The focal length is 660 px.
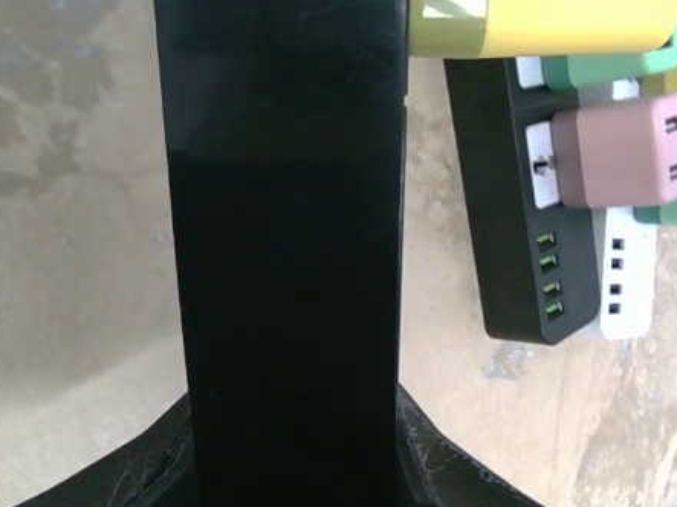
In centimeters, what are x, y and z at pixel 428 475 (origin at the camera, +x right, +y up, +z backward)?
(1.2, -3.0, -8.8)

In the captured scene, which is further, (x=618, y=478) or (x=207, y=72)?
(x=618, y=478)

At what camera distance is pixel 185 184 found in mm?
84

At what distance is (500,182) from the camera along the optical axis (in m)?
0.27

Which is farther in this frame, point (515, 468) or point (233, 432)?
point (515, 468)

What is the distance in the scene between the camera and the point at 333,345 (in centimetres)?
9.2

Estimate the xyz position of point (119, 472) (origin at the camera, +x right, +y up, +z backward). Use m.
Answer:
(-0.030, -0.030, -0.089)

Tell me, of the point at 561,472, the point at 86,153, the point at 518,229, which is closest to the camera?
the point at 86,153

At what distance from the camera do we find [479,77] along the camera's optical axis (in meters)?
0.27

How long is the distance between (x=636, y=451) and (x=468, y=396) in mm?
171

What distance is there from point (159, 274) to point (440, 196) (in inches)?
5.08

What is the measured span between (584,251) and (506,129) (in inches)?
2.82

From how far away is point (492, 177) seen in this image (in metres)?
0.28

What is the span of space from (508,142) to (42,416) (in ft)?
0.64

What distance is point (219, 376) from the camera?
9.3 cm

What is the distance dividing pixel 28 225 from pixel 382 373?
12.8cm

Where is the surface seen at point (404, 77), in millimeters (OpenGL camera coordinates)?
(8, 22, -83)

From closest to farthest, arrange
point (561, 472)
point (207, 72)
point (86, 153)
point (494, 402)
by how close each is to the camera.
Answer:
point (207, 72) → point (86, 153) → point (494, 402) → point (561, 472)

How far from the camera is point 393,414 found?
96 millimetres

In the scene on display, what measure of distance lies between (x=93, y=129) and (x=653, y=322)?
0.35 m

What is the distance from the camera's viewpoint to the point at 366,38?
81 mm

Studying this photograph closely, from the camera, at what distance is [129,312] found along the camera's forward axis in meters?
0.20

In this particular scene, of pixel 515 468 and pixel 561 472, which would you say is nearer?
pixel 515 468
